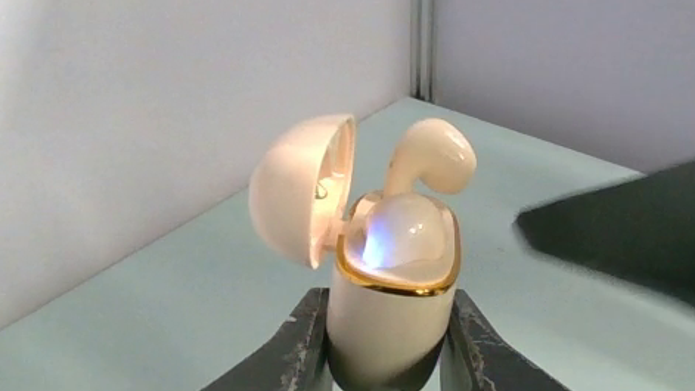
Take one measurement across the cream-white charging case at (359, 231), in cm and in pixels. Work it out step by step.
Physical size ≈ 5.1 cm
Opposite edges: (302, 123), (432, 368)
Size in pixels = √((432 - 302)² + (368 - 123)²) = 277 px
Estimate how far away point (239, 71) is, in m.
0.728
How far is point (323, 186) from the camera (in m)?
0.113
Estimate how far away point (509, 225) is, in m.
0.721
